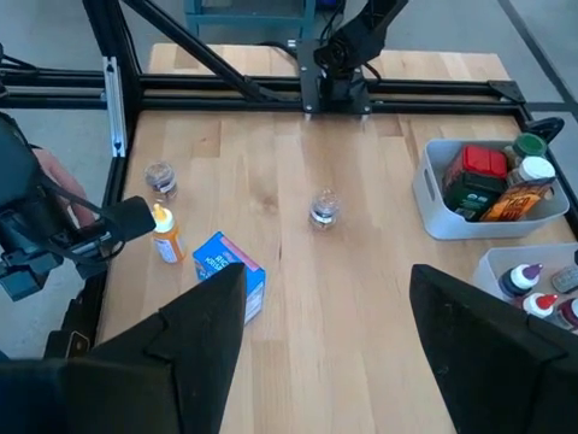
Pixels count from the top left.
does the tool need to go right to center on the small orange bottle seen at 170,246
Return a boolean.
false
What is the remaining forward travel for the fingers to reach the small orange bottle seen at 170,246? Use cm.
36.4 cm
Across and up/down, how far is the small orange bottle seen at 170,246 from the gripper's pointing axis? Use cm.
left by 17.4 cm; down by 16.2 cm
